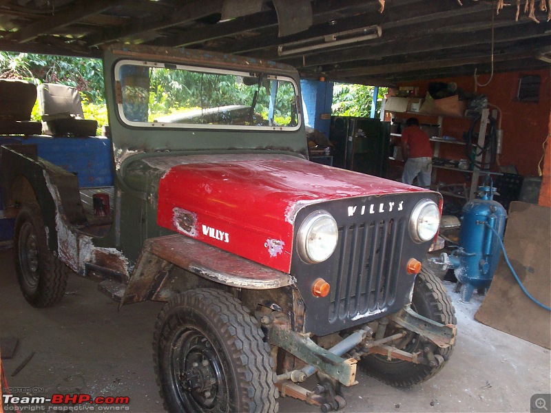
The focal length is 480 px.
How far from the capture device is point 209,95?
3525mm

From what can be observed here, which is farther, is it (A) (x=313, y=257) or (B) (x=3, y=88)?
(B) (x=3, y=88)

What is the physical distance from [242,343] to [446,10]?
3.24 metres

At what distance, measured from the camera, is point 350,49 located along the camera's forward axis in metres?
6.66

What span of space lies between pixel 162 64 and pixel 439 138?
7.08 meters

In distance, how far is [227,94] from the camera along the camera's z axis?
362 cm

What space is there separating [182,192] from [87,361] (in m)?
1.51

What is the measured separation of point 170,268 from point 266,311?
681mm

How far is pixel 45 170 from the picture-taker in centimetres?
378

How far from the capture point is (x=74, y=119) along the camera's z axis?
686cm

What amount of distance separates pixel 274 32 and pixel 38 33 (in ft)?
9.00

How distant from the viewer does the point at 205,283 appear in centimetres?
289

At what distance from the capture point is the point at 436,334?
279 cm

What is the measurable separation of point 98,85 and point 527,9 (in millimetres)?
13696

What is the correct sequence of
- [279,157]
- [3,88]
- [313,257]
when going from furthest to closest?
[3,88] → [279,157] → [313,257]

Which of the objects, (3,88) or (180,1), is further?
(3,88)

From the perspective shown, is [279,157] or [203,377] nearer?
[203,377]

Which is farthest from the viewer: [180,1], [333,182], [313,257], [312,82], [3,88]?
[312,82]

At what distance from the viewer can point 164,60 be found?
10.9 ft

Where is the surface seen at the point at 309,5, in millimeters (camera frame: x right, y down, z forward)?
(257, -1520, 3650)

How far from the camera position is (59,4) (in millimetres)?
4941

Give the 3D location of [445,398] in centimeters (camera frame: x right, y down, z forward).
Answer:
(113, 128, 322)

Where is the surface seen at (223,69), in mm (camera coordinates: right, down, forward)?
(-384, -1016, 3576)
